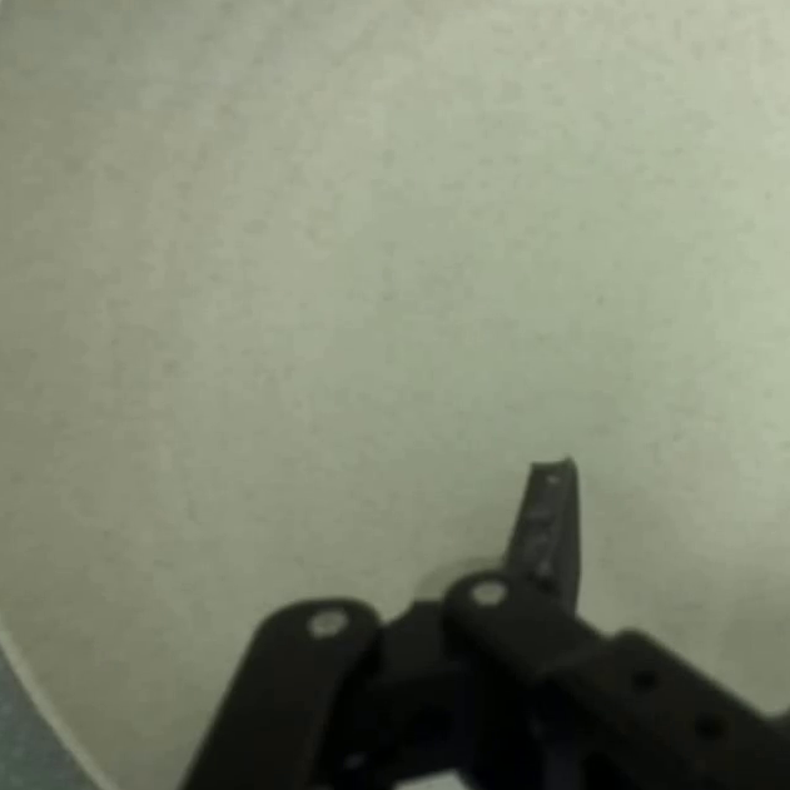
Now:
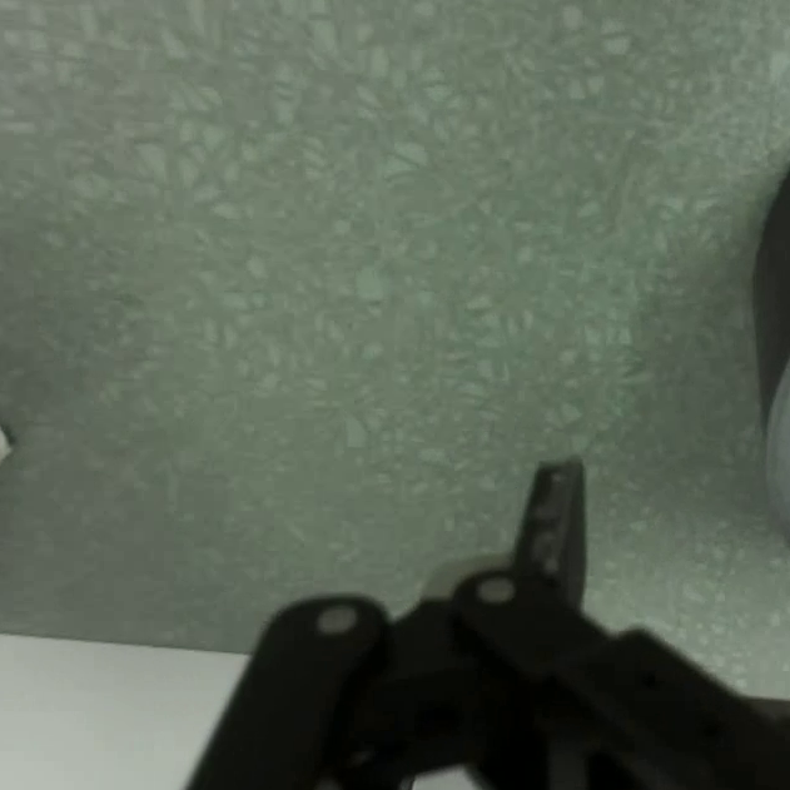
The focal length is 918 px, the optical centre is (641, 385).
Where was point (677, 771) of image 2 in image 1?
on the gripper
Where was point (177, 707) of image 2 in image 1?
out of view
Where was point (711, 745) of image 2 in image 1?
on the gripper
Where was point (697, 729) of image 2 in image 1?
on the gripper
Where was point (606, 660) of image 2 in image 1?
on the gripper
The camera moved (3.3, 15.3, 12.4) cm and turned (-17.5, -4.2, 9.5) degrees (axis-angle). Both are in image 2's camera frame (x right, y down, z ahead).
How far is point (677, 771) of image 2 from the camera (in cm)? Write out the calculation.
In image 1: it moves with the camera, so can't triangulate
Depth ≈ 8.1 cm
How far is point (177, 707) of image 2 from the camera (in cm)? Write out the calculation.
In image 1: out of view, so can't triangulate
Depth ≈ 26.8 cm
